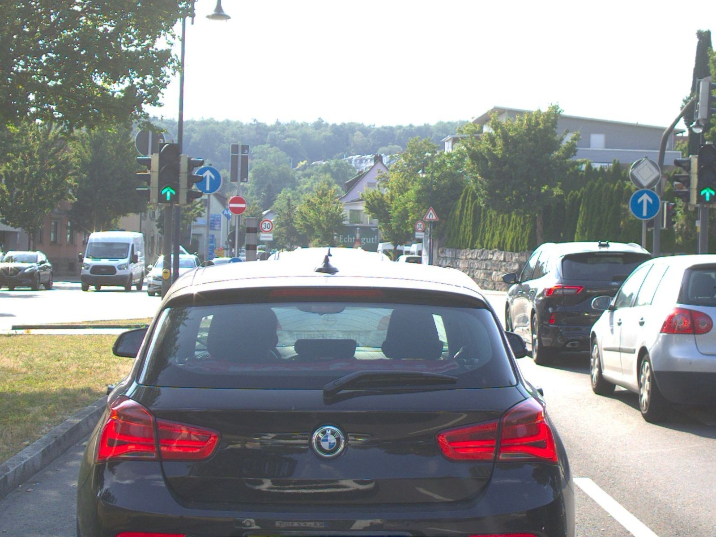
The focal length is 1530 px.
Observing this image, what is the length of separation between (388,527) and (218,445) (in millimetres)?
610

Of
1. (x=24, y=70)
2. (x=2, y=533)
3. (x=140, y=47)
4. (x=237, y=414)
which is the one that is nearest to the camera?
(x=237, y=414)

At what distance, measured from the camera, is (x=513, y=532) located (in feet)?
15.8

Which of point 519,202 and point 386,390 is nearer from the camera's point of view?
point 386,390

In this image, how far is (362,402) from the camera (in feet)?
16.1

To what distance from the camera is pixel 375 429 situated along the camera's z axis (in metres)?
4.86

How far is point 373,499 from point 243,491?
18.0 inches

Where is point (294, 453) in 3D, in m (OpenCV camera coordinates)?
(-0.20, 0.59, 4.90)

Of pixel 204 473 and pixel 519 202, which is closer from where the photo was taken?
pixel 204 473

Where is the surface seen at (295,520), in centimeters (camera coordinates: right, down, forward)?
(-20, 80, 490)

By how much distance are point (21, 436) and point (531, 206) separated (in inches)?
2044

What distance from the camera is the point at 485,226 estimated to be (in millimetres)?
76376

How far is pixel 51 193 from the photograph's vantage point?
251 ft

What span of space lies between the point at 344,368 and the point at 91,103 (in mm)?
12079

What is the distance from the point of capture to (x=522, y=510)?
4.89m

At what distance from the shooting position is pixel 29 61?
16781 mm

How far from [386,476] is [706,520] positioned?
435cm

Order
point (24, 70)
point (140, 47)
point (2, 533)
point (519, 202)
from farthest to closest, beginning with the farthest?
1. point (519, 202)
2. point (140, 47)
3. point (24, 70)
4. point (2, 533)

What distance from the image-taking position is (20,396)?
13.9 metres

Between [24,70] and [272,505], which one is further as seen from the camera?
[24,70]

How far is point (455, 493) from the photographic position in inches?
192

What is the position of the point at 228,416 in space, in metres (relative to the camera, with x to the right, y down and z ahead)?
(-0.41, 0.47, 4.87)

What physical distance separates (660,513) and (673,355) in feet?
14.5
